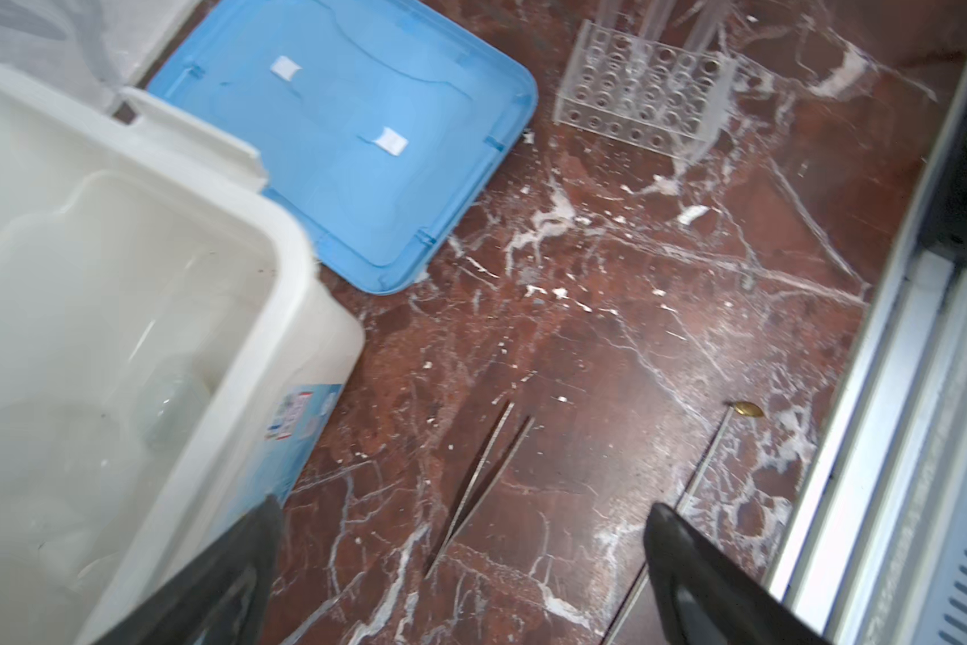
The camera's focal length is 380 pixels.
Q: If someone wants to set a spoon beside the blue lid on the side opposite the gripper, which side, right or left, in the camera's view should they use?
A: Left
Q: If I push the white plastic bin at <140, 348> from its left side, will it move toward the centre or away from the centre of the photo?
A: Toward the centre
